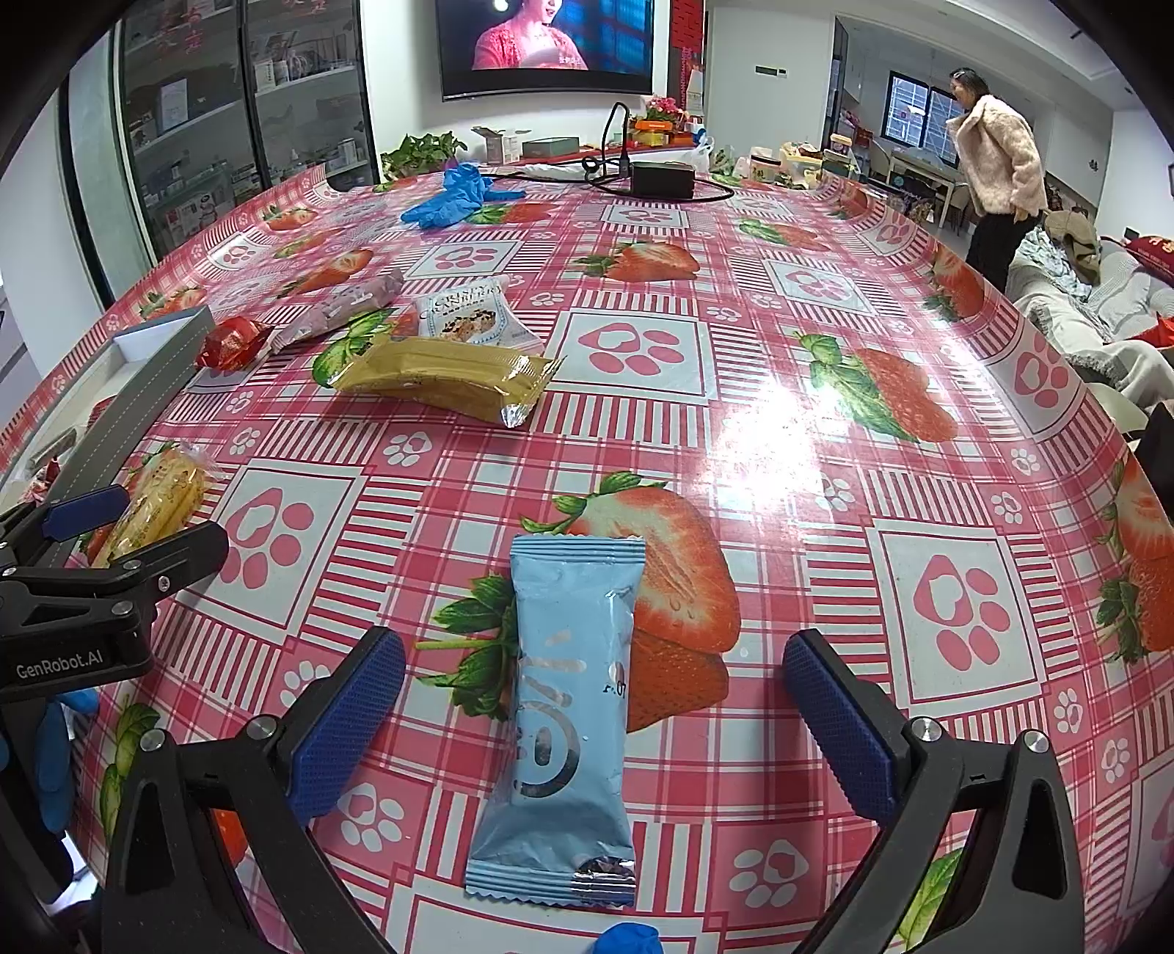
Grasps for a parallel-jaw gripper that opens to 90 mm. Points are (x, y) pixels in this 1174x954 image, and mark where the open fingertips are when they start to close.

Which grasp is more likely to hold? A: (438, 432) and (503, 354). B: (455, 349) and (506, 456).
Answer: A

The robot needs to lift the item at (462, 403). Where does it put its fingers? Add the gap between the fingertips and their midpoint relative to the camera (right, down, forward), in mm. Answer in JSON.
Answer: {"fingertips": [[451, 448], [529, 351]], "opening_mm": 63, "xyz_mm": [-38, -41, 167]}

